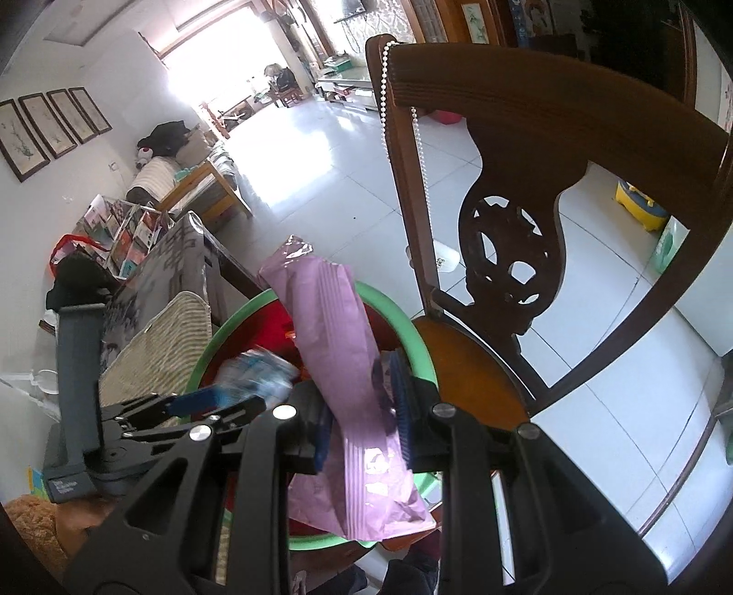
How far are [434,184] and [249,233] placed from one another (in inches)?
52.80

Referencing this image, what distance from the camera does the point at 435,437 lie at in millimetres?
71

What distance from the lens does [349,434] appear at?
88mm

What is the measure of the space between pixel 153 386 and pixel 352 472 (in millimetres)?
434

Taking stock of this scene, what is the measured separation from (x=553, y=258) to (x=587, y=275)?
3.235 ft

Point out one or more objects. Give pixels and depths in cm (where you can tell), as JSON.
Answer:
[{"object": "dark carved wooden chair", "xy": [504, 238], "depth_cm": 30.4}, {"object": "bead string", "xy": [421, 155]}, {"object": "long flat pink foil wrapper", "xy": [335, 348], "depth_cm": 9.6}]

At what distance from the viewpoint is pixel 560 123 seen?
157 millimetres

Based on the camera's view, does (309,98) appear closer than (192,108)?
No

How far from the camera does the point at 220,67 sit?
10.616 ft

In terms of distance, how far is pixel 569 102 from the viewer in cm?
13.7

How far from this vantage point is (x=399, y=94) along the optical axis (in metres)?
0.28

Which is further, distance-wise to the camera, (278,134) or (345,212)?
(278,134)

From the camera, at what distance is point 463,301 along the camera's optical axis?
1070 millimetres

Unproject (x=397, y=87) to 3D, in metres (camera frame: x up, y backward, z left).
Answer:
(0.244, -0.278, -0.041)

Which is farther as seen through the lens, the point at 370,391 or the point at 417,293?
the point at 417,293

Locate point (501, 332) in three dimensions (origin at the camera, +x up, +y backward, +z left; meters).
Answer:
(-0.073, -0.417, -0.225)

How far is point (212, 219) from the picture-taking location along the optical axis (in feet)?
6.45

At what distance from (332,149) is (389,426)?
2.50m
